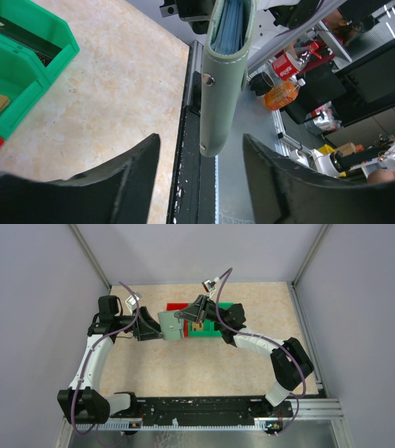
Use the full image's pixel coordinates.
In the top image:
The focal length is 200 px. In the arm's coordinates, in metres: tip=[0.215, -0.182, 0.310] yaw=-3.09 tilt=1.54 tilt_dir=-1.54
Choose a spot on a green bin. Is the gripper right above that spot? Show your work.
Green bin: pixel (28, 61)
Where the gripper would land: (101, 212)
Gap right in the image ≈ -0.189 m
Gap up in the image ≈ 0.184 m
Image right, in the arm's axes = (cos(yaw), sin(yaw)) = (cos(-3.09), sin(-3.09)) = (-0.999, -0.052)
Image up, in the arm's axes = (-sin(yaw), cos(yaw)) = (0.052, -0.999)
Move = gap right * image right + gap up * image up = -0.189 * (-0.999, -0.052) + 0.184 * (0.052, -0.999) = (0.198, -0.174) m
New position = tip + move = (0.215, -0.182) + (0.198, -0.174) = (0.413, -0.356) m
Distance to move = sqrt(0.198^2 + (-0.174)^2) = 0.264 m
Lined up (within 0.02 m)? 0.264 >= 0.02, so no
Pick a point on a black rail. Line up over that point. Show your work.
Black rail: pixel (186, 140)
Where the gripper would land: (101, 212)
Gap right in the image ≈ 0.172 m
Gap up in the image ≈ 0.208 m
Image right, in the arm's axes = (cos(yaw), sin(yaw)) = (cos(-3.09), sin(-3.09)) = (-0.999, -0.052)
Image up, in the arm's axes = (-sin(yaw), cos(yaw)) = (0.052, -0.999)
Move = gap right * image right + gap up * image up = 0.172 * (-0.999, -0.052) + 0.208 * (0.052, -0.999) = (-0.161, -0.217) m
New position = tip + move = (0.215, -0.182) + (-0.161, -0.217) = (0.054, -0.399) m
Distance to move = sqrt((-0.161)^2 + (-0.217)^2) = 0.270 m
Lined up already (within 0.02 m)? 0.270 >= 0.02, so no
